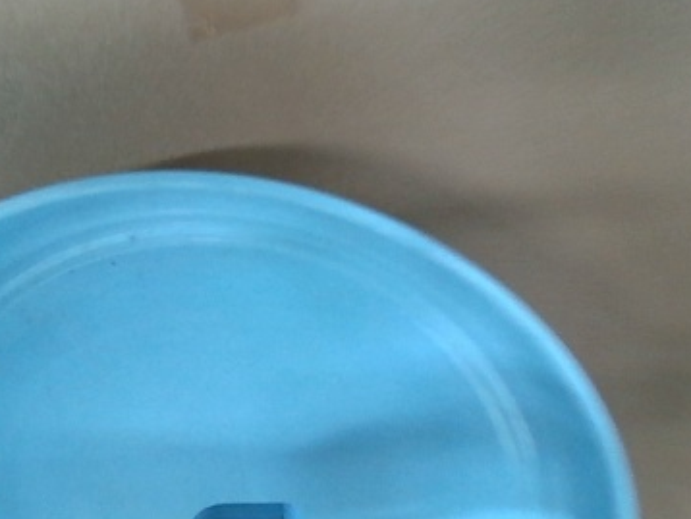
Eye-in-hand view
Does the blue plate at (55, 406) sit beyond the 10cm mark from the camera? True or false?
True
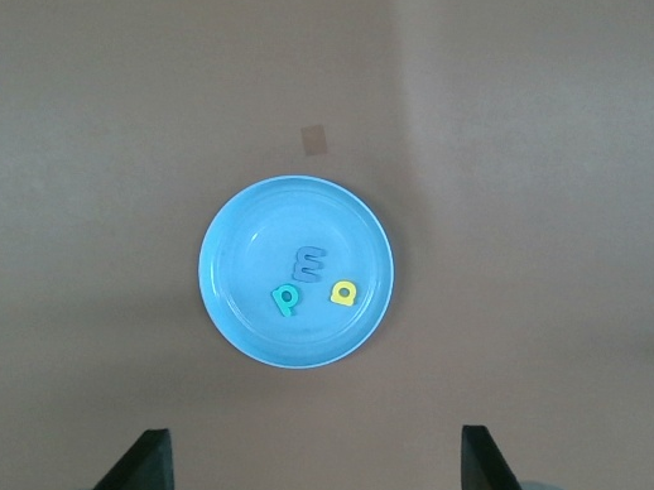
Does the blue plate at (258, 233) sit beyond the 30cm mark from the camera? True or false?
True
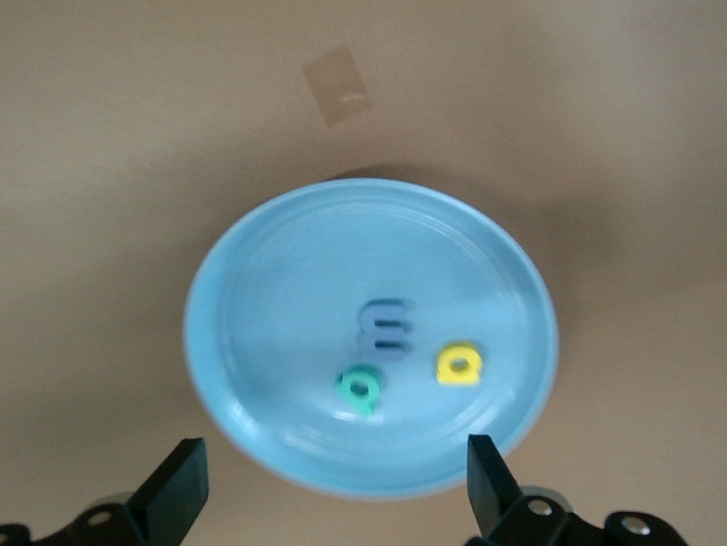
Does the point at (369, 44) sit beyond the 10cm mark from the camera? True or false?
True
